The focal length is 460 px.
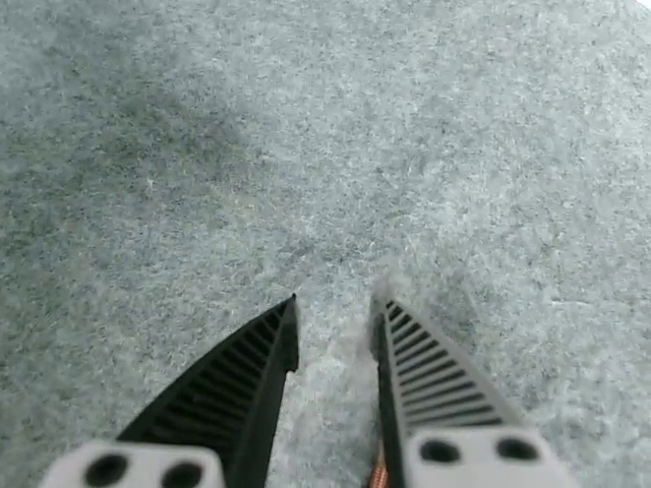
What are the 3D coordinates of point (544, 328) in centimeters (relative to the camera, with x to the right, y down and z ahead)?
(12.5, 4.8, 26.1)

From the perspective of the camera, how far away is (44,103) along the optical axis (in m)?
0.25

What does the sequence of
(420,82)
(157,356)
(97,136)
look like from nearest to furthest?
(157,356)
(97,136)
(420,82)

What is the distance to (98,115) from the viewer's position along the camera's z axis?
25.1cm

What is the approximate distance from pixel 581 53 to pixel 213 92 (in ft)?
0.81

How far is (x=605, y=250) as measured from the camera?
11.02 inches

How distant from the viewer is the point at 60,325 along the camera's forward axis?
0.22 meters

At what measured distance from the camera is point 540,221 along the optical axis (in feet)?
0.91

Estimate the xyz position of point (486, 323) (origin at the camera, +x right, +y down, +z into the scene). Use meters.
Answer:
(0.090, 0.044, 0.256)

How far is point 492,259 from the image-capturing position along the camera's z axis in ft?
0.87

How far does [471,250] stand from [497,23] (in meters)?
0.16

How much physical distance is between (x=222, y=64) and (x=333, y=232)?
11.9 cm

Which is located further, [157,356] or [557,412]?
[557,412]

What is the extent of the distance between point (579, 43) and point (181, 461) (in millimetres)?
358

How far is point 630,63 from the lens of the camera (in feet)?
1.05

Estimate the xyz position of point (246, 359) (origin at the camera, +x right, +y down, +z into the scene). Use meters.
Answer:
(-0.018, 0.027, 0.106)

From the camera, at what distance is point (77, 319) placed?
0.22 meters

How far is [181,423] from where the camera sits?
8.6 cm

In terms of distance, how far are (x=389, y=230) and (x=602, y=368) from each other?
0.14 m

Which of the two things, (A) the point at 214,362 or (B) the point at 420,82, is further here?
(B) the point at 420,82

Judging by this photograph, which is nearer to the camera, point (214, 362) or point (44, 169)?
point (214, 362)

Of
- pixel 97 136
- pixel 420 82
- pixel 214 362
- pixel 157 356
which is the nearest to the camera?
pixel 214 362

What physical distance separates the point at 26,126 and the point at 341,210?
0.568 ft
